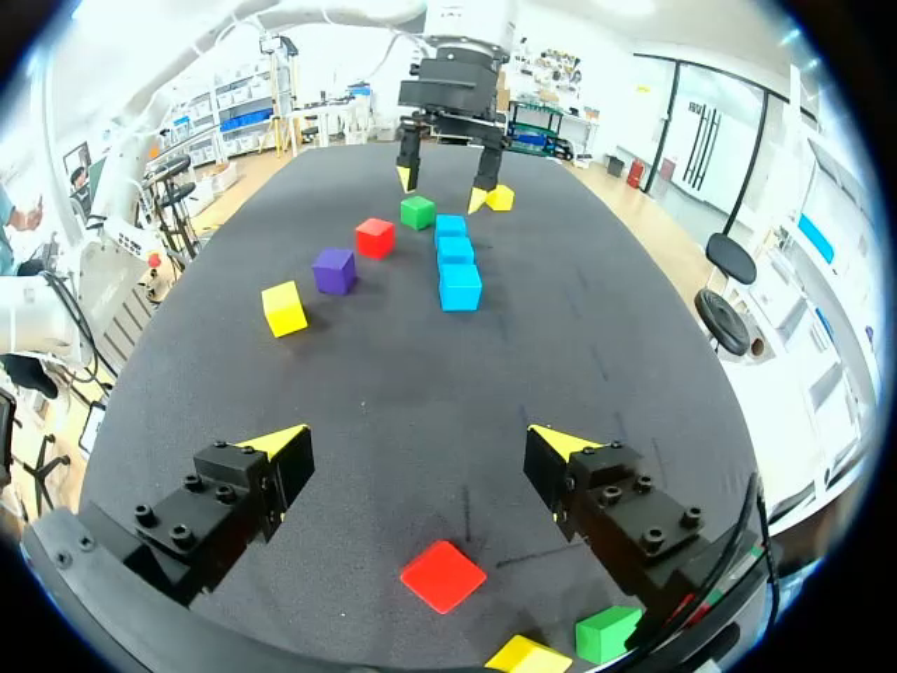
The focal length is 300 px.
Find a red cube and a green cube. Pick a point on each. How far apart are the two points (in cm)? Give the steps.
Red cube: at (374, 234), depth ≈ 28.2 cm
Green cube: at (418, 211), depth ≈ 32.9 cm
Gap across the image ≈ 6.0 cm
Depth gap = 32.9 - 28.2 = 4.7 cm
Total distance = sqrt(gap across the image^2 + depth gap^2) = sqrt(6.0^2 + 4.7^2) = 7.6 cm
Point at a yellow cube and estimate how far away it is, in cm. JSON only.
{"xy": [282, 302], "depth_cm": 21.2}
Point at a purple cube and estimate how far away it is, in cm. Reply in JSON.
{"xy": [334, 265], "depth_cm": 24.4}
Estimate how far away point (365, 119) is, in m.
2.88
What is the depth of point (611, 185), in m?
3.15
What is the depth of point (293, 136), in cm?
177.3
